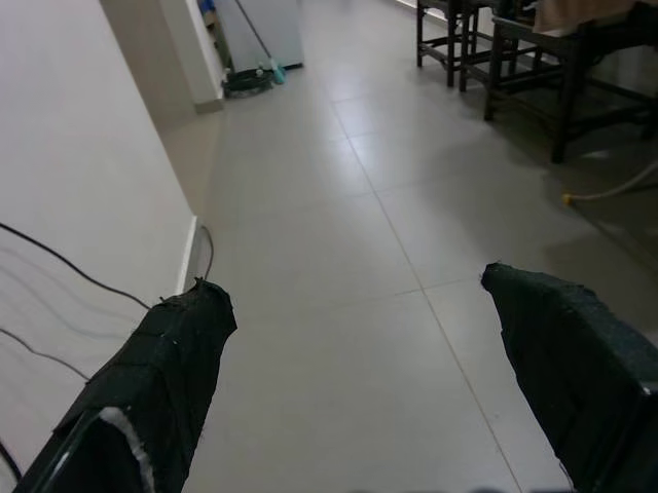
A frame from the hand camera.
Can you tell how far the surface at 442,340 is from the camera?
That's 36.8 inches.
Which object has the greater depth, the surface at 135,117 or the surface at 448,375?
The surface at 135,117, I'd say.
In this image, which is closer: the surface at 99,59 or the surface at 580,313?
Looks like the surface at 580,313.
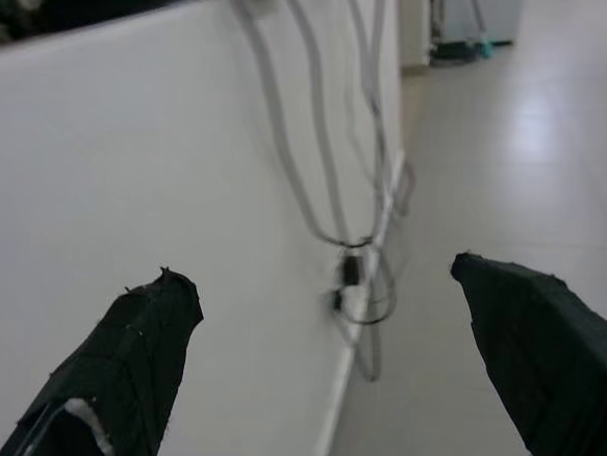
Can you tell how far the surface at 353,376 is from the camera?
That's 35.2 inches.
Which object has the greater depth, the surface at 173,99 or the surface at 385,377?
The surface at 385,377, I'd say.
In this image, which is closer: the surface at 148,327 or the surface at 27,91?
Looks like the surface at 148,327.
